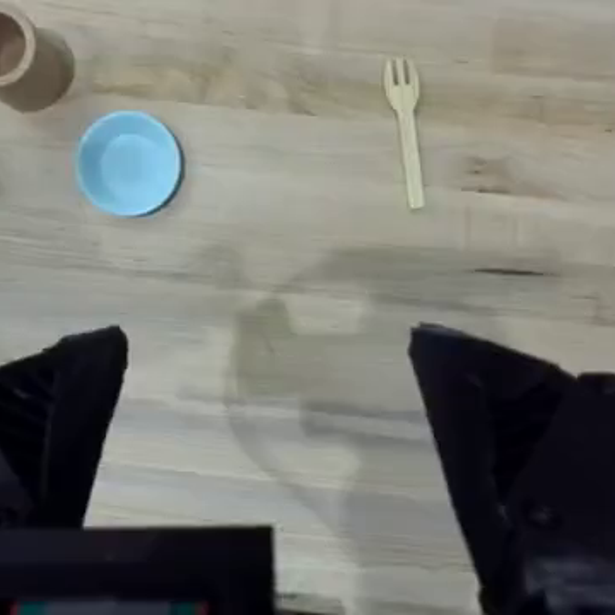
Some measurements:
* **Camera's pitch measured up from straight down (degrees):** 4
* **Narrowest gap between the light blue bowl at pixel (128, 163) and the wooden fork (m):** 0.160
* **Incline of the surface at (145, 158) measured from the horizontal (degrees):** 5
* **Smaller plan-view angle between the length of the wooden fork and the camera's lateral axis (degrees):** 87
